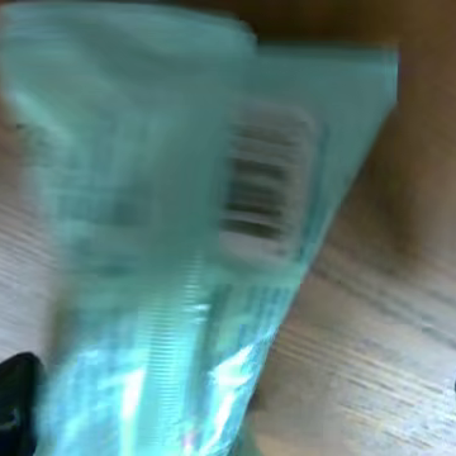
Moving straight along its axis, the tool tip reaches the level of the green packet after 31 mm.
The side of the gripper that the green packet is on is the left.
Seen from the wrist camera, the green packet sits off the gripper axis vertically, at 49 mm up.
